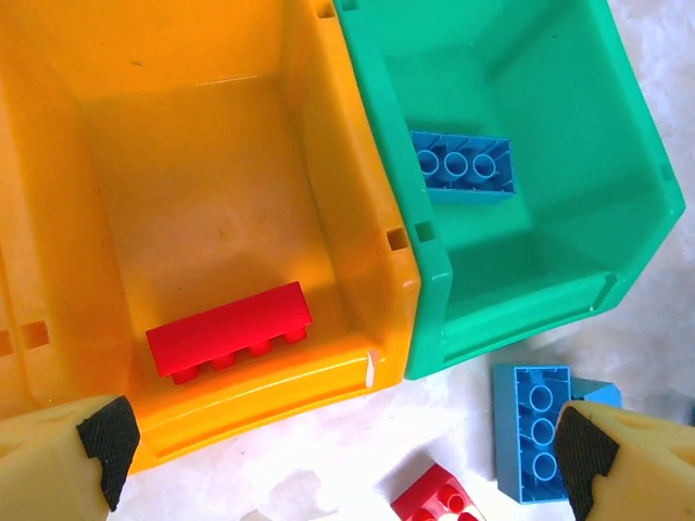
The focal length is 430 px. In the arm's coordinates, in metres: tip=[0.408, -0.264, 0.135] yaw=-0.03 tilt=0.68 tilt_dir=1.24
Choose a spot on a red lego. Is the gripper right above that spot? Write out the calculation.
Red lego: pixel (228, 331)
Spot straight below the gripper: (297, 388)
Error right in the picture ≈ -0.028 m
Error up in the picture ≈ 0.022 m
Picture right, in the arm's axes = (cos(yaw), sin(yaw)) = (cos(-0.03), sin(-0.03)) = (1.000, -0.030)
Picture up, in the arm's axes = (-sin(yaw), cos(yaw)) = (0.030, 1.000)
Move = error right × picture right + error up × picture up = -0.028 × (1.000, -0.030) + 0.022 × (0.030, 1.000) = (-0.027, 0.023) m
New position = tip + move = (0.408, -0.264) + (-0.027, 0.023) = (0.381, -0.241) m
Length of the move = √((-0.027)² + 0.023²) = 0.035 m
Lined up (within 0.02 m)? 0.035 ≥ 0.02, so no
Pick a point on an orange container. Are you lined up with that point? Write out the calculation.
Orange container: pixel (272, 391)
Spot straight below the gripper: (297, 388)
Error right in the picture ≈ -0.010 m
Error up in the picture ≈ -0.001 m
Picture right, in the arm's axes = (cos(yaw), sin(yaw)) = (cos(-0.03), sin(-0.03)) = (1.000, -0.030)
Picture up, in the arm's axes = (-sin(yaw), cos(yaw)) = (0.030, 1.000)
Move = error right × picture right + error up × picture up = -0.010 × (1.000, -0.030) + (-0.001) × (0.030, 1.000) = (-0.010, -0.001) m
New position = tip + move = (0.408, -0.264) + (-0.010, -0.001) = (0.398, -0.265) m
Length of the move = √((-0.010)² + (-0.001)²) = 0.010 m
Lined up (within 0.02 m)? 0.010 < 0.02, so yes
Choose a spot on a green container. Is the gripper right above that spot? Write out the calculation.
Green container: pixel (565, 162)
Spot straight below the gripper: (297, 388)
Error right in the picture ≈ 0.133 m
Error up in the picture ≈ 0.108 m
Picture right, in the arm's axes = (cos(yaw), sin(yaw)) = (cos(-0.03), sin(-0.03)) = (1.000, -0.030)
Picture up, in the arm's axes = (-sin(yaw), cos(yaw)) = (0.030, 1.000)
Move = error right × picture right + error up × picture up = 0.133 × (1.000, -0.030) + 0.108 × (0.030, 1.000) = (0.136, 0.104) m
New position = tip + move = (0.408, -0.264) + (0.136, 0.104) = (0.544, -0.160) m
Length of the move = √(0.136² + 0.104²) = 0.171 m
Lined up (within 0.02 m)? 0.171 ≥ 0.02, so no
